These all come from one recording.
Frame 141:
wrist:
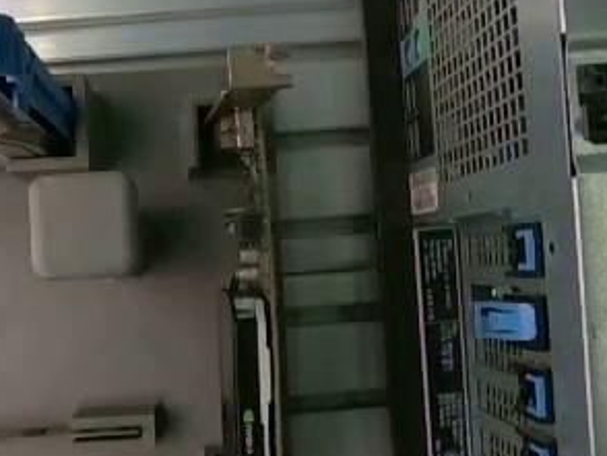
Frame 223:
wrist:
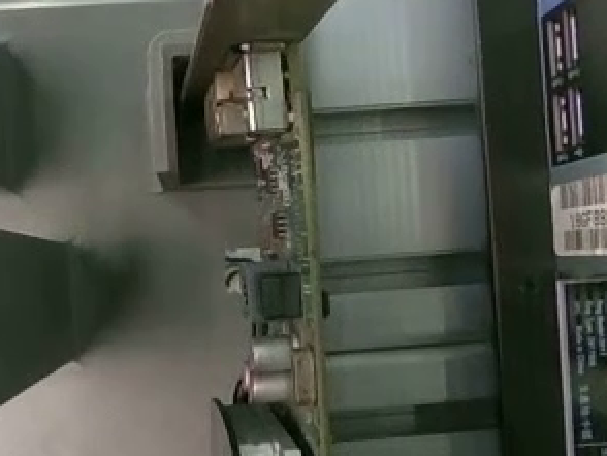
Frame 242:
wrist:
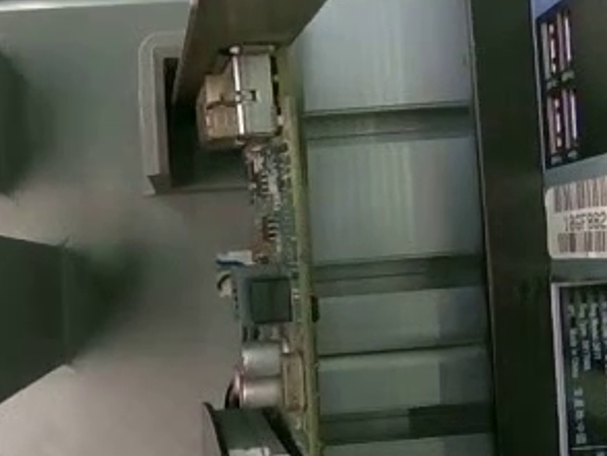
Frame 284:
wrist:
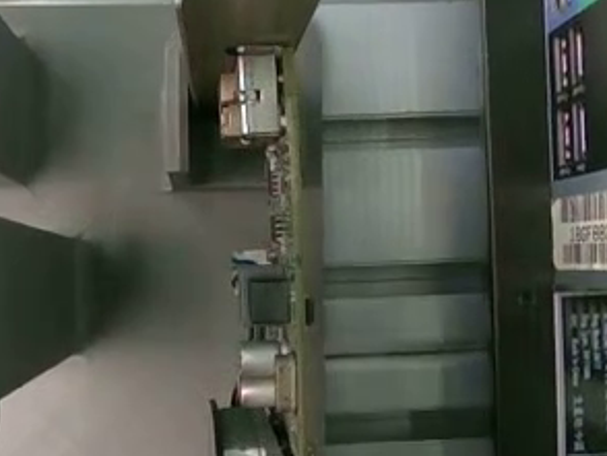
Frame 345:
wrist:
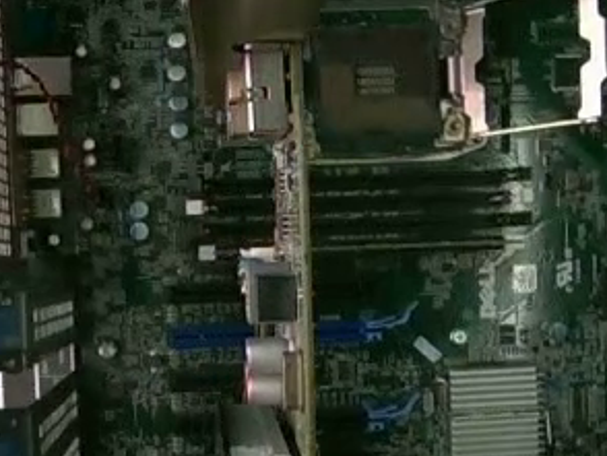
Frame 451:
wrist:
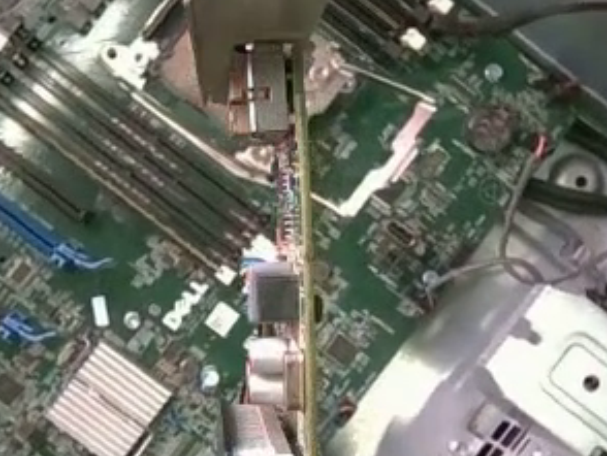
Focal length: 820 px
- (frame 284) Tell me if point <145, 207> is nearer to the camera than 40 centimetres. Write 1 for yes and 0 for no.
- 1
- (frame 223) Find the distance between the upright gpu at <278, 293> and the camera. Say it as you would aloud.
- fourteen centimetres
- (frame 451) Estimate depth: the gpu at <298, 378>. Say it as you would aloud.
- fifteen centimetres
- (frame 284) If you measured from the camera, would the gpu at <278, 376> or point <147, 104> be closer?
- the gpu at <278, 376>
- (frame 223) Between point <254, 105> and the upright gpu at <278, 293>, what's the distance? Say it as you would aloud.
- three centimetres
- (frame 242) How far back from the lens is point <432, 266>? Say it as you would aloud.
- twenty-two centimetres
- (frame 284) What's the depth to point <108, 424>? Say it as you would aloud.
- twenty-one centimetres
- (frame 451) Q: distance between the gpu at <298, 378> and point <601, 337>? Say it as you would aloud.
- twenty centimetres
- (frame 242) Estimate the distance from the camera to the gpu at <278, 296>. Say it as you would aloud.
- fourteen centimetres
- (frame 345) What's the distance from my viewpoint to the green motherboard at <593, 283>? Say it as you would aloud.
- forty centimetres
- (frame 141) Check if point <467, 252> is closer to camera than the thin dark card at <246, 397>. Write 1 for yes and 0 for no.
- 0
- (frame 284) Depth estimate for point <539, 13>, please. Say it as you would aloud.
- twenty-one centimetres
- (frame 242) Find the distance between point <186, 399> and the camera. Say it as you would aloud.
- twenty-one centimetres
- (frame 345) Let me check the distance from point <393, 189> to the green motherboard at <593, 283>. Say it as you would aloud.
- eleven centimetres
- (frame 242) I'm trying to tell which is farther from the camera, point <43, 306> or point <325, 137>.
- point <325, 137>
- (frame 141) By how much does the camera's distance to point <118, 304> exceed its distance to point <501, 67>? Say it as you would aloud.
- ten centimetres
